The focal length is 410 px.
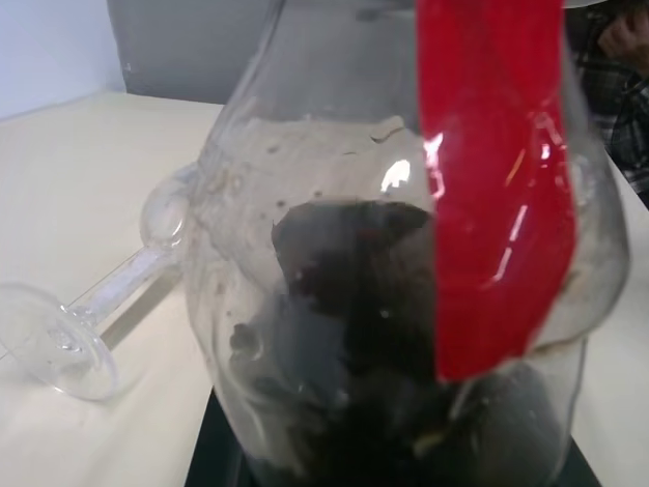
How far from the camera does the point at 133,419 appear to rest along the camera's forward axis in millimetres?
183

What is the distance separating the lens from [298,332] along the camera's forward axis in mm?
96

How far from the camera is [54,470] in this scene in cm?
16.4

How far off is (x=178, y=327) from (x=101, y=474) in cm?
8.2

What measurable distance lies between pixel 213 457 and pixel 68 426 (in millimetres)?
163

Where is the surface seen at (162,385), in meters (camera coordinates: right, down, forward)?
(-0.079, 0.070, 0.198)

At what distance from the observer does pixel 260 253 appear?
0.152 meters

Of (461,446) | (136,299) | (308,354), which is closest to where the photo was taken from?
(461,446)

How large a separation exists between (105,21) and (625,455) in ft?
2.785

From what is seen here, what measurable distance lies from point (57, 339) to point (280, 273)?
0.124m

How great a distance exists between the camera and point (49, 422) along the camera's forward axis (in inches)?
7.15

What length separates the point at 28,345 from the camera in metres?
0.196

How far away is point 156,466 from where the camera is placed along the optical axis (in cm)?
16.5

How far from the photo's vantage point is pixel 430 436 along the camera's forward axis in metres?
0.060

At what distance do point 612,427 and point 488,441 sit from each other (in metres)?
0.167

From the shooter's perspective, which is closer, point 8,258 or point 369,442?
point 369,442

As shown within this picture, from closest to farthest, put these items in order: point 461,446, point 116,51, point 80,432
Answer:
point 461,446
point 80,432
point 116,51

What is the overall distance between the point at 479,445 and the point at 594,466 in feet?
0.498

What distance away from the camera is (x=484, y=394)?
6.6cm

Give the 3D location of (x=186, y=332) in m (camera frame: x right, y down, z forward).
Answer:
(-0.077, 0.050, 0.228)

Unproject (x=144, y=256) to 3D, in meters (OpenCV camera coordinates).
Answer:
(-0.099, 0.007, 0.224)

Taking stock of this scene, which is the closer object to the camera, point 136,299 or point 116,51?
point 136,299

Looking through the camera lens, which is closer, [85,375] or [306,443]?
[306,443]
